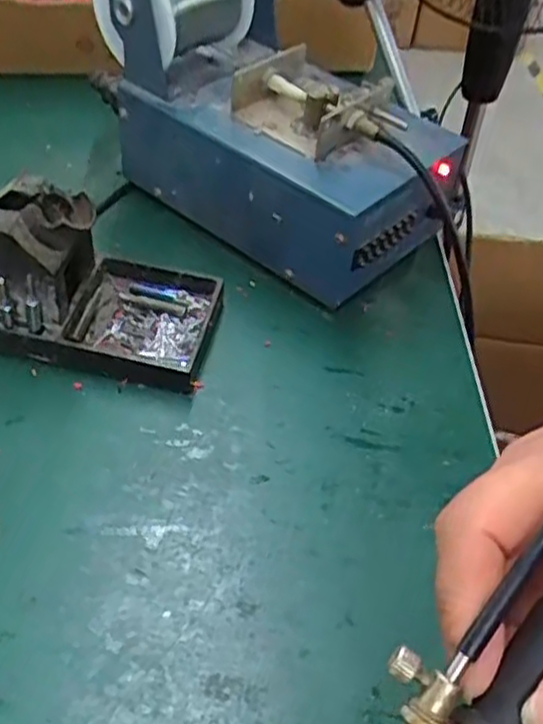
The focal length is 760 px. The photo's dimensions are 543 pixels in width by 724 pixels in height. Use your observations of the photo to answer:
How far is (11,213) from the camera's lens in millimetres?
370

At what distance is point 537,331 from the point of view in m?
0.95

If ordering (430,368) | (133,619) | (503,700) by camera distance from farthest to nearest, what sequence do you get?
(430,368) → (133,619) → (503,700)

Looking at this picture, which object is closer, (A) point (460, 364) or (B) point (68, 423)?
(B) point (68, 423)

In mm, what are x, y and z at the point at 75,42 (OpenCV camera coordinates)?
(-156, -254, 610)

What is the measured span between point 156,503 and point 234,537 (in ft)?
0.13

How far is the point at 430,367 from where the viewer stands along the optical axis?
1.395 feet

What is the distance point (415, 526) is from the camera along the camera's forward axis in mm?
346

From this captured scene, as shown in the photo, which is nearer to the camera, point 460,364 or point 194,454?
point 194,454

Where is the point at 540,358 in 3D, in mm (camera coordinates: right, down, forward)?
(335, -4, 952)

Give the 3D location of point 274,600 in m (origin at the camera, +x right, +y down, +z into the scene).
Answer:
(0.001, 0.100, 0.312)

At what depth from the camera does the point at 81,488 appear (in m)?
0.34

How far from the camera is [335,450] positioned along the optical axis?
0.37 m

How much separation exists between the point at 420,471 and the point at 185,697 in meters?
0.16

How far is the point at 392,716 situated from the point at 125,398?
198 mm

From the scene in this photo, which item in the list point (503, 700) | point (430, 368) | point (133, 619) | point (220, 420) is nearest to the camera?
point (503, 700)

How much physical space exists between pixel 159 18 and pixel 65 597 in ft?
1.06

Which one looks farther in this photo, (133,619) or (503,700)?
(133,619)

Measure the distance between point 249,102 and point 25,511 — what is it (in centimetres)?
28.8

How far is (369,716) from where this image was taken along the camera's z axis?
0.926ft

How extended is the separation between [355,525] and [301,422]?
2.50 inches

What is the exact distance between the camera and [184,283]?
1.450 feet

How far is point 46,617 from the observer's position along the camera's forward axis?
299 millimetres
